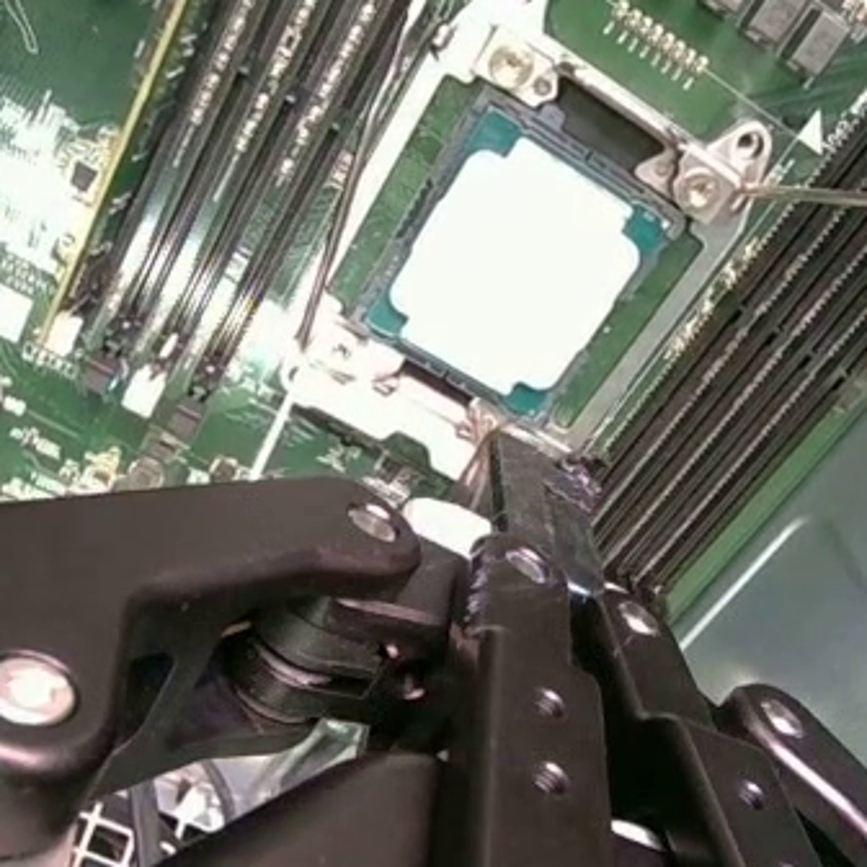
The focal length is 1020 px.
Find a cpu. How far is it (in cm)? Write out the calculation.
Location: (517, 267)
Edges: (461, 373), (580, 170)
Apparent size = sqrt((580 - 461)^2 + (373 - 170)^2) = 235 px
Actual size ≈ 5.0 cm
Distance from the camera = focal length * actual size / apparent size = 1020 * 5.0 / 235 = 21.7 cm
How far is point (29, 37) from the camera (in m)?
0.200
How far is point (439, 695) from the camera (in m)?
0.105
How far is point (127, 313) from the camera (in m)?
0.225
